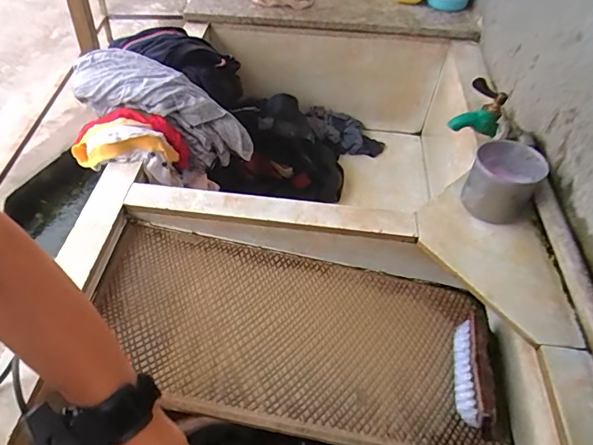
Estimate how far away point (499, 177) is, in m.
0.491
